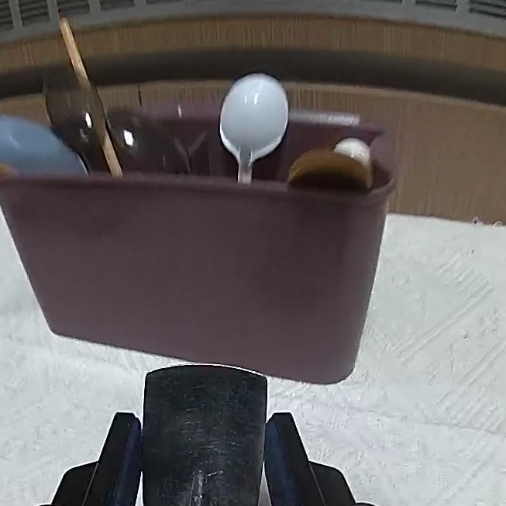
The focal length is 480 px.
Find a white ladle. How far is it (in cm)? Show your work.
Location: (254, 106)
Opposite edges: (219, 128), (286, 128)
Size in the image = 286 - 219 = 67 px
Real size: about 3.2 cm
Depth = focal length * real size / size in the image = 480 * 3.2 / 67 = 22.9 cm
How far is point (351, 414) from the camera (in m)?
0.207
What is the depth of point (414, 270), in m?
0.282
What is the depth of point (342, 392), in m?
0.218
